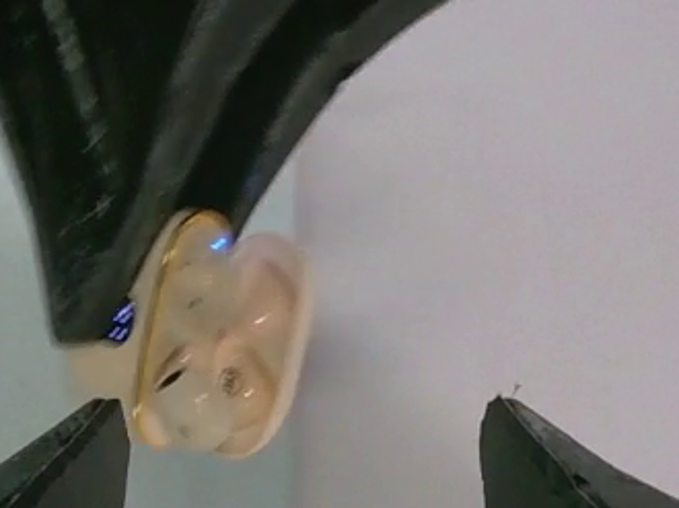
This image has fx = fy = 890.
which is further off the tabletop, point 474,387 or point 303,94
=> point 303,94
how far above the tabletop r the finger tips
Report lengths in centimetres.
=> around 33.2 centimeters
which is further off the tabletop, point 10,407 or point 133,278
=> point 133,278
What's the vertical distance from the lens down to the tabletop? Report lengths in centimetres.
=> around 41.3 centimeters
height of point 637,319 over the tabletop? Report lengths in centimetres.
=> around 28.1 centimeters
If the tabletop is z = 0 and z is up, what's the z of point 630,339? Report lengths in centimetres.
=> around 27.5 centimeters
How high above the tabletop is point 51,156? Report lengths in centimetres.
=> around 26.9 centimeters
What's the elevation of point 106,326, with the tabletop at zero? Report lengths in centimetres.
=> around 27.5 centimeters
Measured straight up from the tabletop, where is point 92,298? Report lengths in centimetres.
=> around 27.5 centimeters
